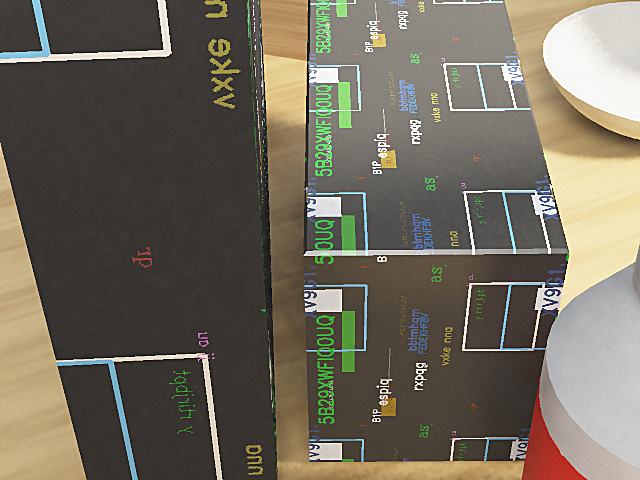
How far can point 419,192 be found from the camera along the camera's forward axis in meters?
0.257

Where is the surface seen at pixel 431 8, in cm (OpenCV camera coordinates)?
(3.3, -6.9, 32.2)

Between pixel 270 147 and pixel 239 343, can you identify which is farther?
pixel 270 147

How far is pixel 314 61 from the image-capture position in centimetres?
30.1

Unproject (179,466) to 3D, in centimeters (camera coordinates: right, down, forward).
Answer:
(-3.5, 5.6, 27.0)

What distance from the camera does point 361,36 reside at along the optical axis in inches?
12.24

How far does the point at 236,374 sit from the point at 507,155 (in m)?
0.086

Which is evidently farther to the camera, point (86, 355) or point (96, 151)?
point (86, 355)

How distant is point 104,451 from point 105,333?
4.2cm

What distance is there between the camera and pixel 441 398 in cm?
27.4

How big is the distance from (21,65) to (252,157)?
46 millimetres

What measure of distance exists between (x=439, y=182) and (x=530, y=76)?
0.190 m

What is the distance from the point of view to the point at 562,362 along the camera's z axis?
20.8cm

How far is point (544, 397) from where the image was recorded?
0.214 meters

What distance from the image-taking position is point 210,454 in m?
0.267

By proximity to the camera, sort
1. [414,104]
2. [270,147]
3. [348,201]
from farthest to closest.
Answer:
[270,147], [414,104], [348,201]

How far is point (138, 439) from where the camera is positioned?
0.262 meters
